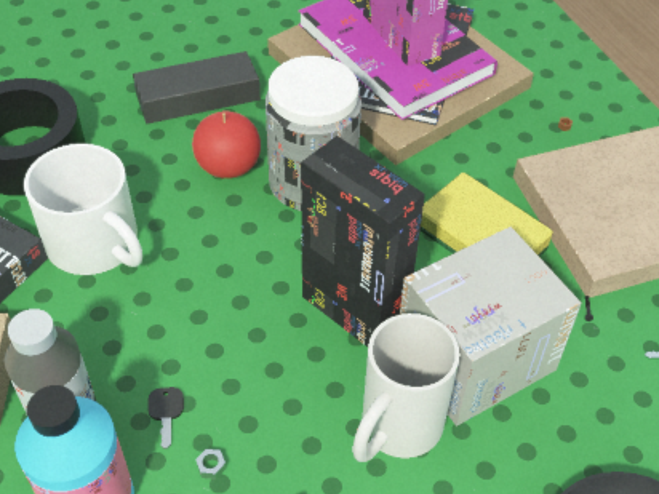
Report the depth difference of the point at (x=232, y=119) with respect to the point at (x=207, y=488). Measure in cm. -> Relative to the camera, the point at (x=232, y=119) is deeper than the point at (x=207, y=488) by 16.9cm.
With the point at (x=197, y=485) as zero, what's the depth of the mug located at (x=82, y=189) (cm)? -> Taking the point at (x=197, y=485) as the reference, the mug located at (x=82, y=189) is farther away by 15.2cm.
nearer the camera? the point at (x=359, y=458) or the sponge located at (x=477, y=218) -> Out of the point at (x=359, y=458) and the sponge located at (x=477, y=218), closest to the camera is the point at (x=359, y=458).
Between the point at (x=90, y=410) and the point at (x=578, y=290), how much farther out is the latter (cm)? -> The camera's distance to the point at (x=578, y=290) is greater than its distance to the point at (x=90, y=410) by 20.7cm.
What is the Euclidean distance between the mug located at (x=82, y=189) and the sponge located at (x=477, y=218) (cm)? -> Between the mug located at (x=82, y=189) and the sponge located at (x=477, y=218), the distance is 35.7cm.
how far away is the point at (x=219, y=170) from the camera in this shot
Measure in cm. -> The distance from the camera to the point at (x=219, y=170) is 88.3cm.
